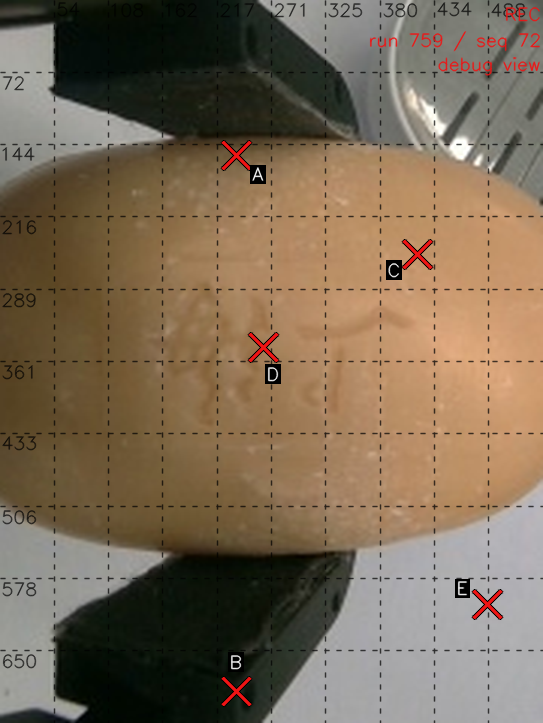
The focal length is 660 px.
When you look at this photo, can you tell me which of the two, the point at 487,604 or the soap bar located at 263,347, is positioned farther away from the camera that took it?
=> point at 487,604
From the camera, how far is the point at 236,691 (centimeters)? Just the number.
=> 7.4
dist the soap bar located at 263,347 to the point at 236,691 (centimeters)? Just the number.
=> 3.7
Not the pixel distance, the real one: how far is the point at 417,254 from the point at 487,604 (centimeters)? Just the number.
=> 18.7
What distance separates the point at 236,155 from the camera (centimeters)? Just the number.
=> 8.3
